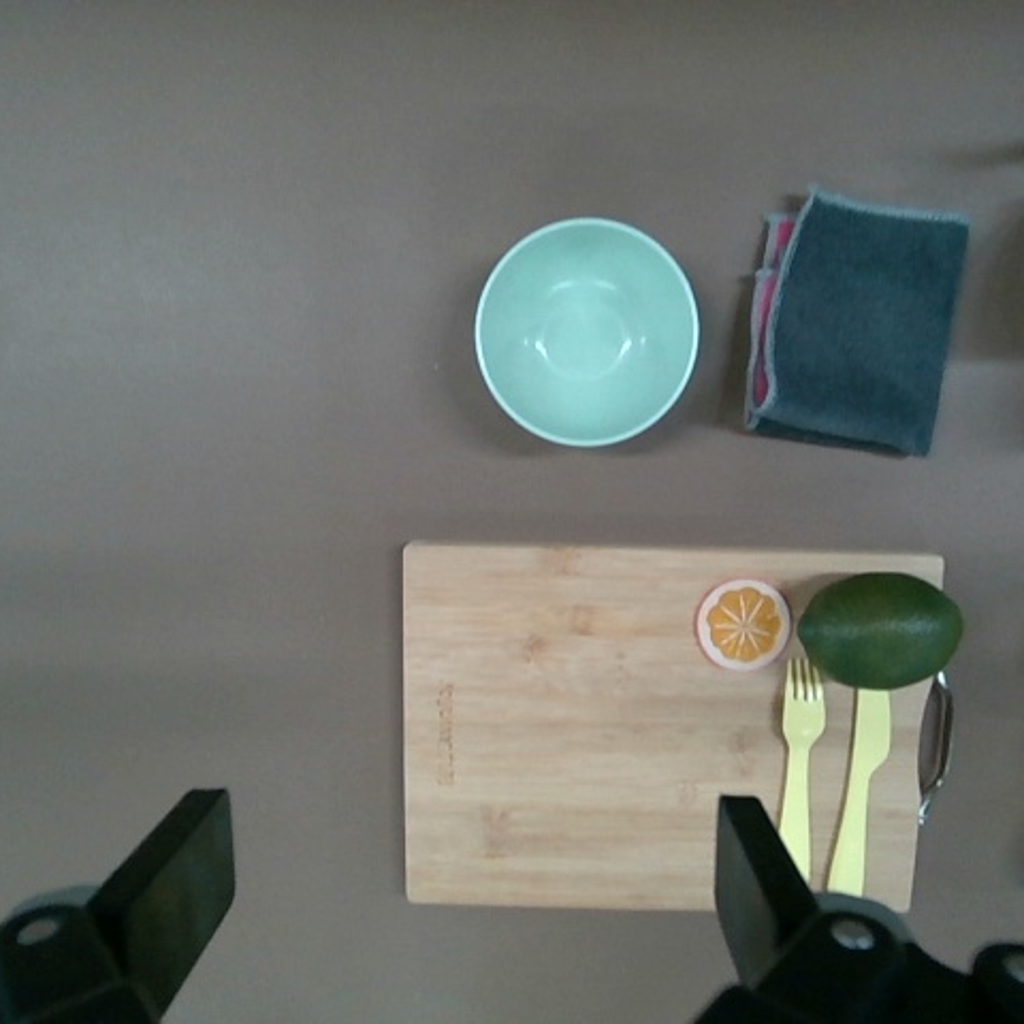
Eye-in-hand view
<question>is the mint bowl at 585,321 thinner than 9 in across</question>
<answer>yep</answer>
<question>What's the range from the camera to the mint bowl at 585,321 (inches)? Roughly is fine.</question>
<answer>19 in</answer>
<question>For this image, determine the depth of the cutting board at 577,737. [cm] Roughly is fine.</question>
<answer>52 cm</answer>
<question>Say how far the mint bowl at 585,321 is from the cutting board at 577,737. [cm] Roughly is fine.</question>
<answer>26 cm</answer>
